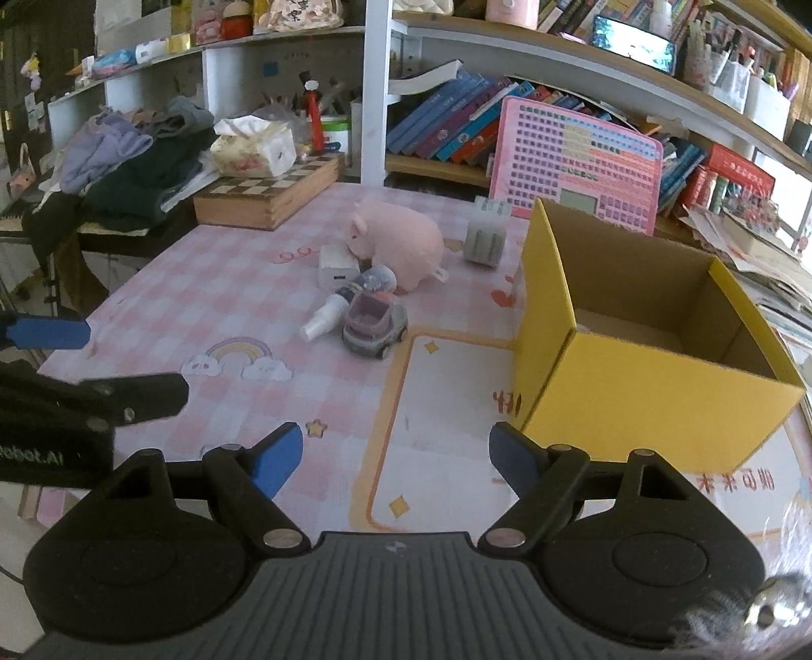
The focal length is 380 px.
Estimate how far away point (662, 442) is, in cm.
22.4
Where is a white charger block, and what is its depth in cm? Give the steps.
Position in the image: (339, 266)
Opposite edges: (318, 267), (359, 267)
Apparent span = 359 - 318 = 41 px
True span ~ 4.3 cm
Depth = focal length * true span / apparent span = 380 * 4.3 / 41 = 39.9 cm
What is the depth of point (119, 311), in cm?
35.6
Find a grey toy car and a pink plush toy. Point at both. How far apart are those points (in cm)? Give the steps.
Grey toy car: pixel (376, 322), depth ~ 31.8 cm
Pink plush toy: pixel (401, 239), depth ~ 37.2 cm
Difference in the image plane ~ 8.8 cm
Depth difference = 37.2 - 31.8 = 5.4 cm
Straight-line distance = sqrt(difference in the image plane**2 + depth difference**2) = sqrt(8.8**2 + 5.4**2) = 10.3 cm
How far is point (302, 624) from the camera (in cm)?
3.6
